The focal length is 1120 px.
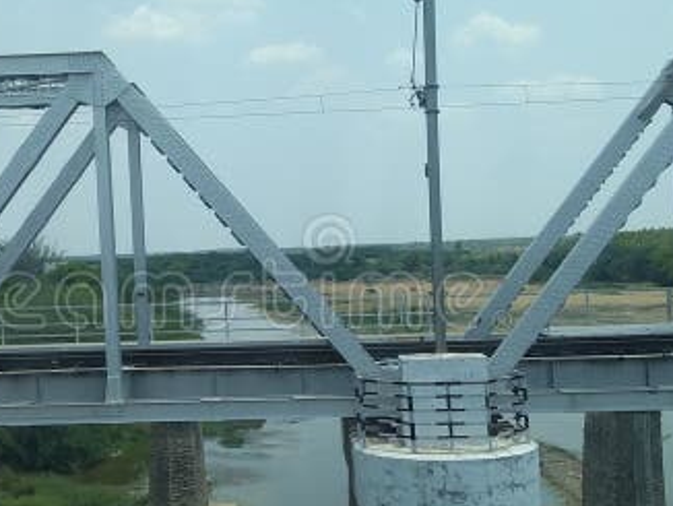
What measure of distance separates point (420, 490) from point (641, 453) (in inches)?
692

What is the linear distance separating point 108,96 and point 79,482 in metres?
26.6

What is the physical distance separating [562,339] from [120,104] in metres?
6.89

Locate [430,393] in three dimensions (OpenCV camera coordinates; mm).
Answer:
(859, 1321, 10704)

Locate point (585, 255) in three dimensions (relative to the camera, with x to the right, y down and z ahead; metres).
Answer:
(2.61, 0.03, 12.39)

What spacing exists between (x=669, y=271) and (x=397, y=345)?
6524 cm

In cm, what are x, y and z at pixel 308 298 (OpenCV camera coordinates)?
(-30, 47, 1164)

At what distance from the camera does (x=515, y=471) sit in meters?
10.5

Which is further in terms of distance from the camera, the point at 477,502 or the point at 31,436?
the point at 31,436

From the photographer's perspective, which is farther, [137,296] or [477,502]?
[137,296]

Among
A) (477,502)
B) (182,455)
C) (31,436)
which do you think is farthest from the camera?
(31,436)

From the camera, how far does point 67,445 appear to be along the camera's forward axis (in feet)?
126

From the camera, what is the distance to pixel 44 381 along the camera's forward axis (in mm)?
12555

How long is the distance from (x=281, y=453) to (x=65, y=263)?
22.8m

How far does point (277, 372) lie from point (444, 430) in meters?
2.50

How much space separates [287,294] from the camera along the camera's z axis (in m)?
11.7

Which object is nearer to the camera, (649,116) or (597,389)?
(597,389)

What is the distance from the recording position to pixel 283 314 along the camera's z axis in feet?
68.7

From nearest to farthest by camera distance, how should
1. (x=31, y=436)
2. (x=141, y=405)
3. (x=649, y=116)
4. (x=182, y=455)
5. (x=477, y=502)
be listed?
(x=477, y=502), (x=141, y=405), (x=649, y=116), (x=182, y=455), (x=31, y=436)

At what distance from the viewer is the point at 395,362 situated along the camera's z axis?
36.8ft

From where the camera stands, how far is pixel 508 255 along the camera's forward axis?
81.7m

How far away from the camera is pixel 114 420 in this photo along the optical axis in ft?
40.0

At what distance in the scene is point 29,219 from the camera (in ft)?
44.9
